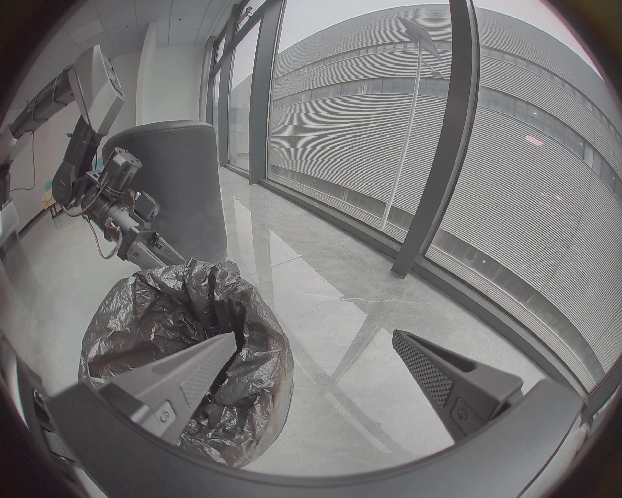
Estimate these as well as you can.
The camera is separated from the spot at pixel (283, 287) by 49.5 cm.
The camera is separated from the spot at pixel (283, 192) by 115.4 cm.
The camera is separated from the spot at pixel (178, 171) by 27.1 cm.
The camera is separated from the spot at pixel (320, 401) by 25.4 cm.
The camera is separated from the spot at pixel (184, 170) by 28.1 cm.
